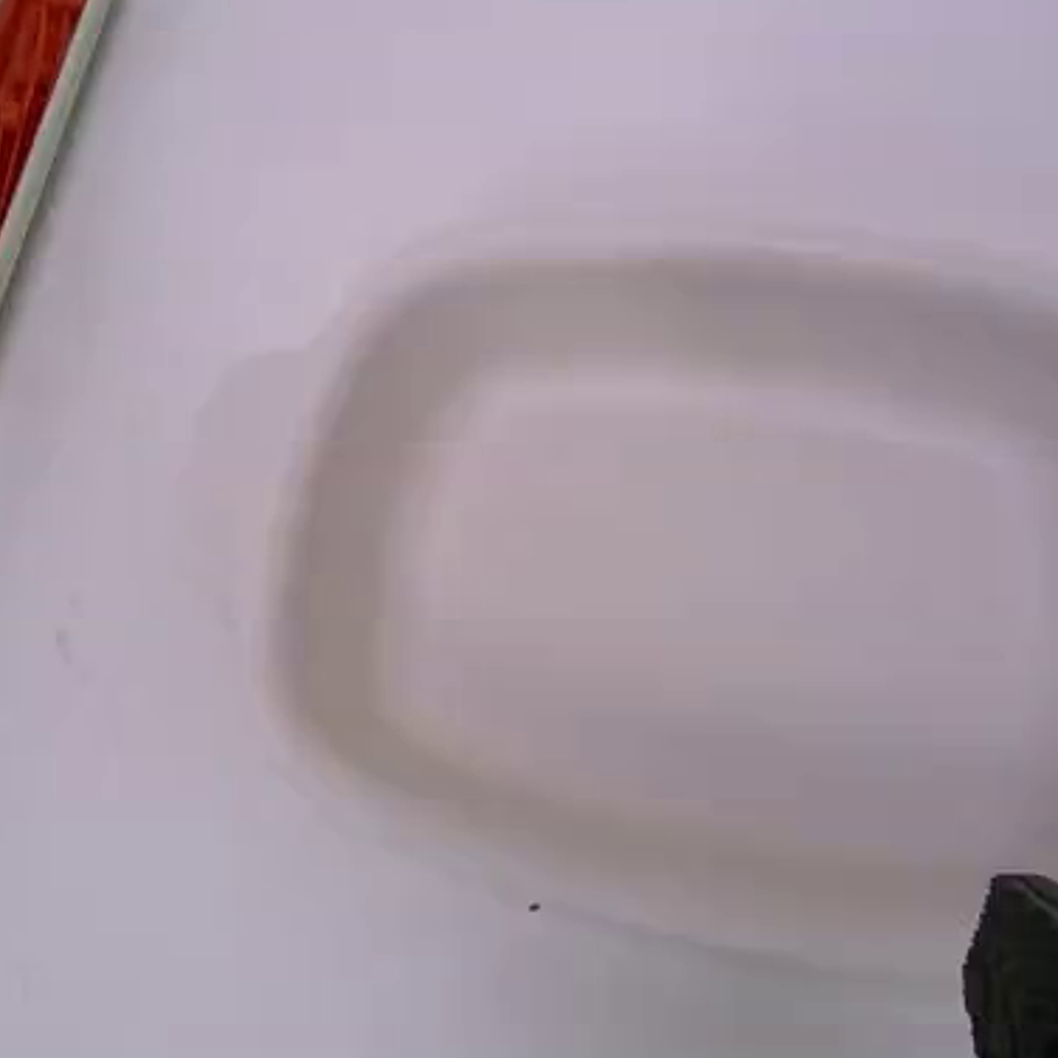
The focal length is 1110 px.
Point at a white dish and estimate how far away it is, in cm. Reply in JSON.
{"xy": [755, 600], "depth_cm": 25.5}
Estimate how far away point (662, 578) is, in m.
0.262
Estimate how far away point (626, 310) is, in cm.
26.4
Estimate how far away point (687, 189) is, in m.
0.294
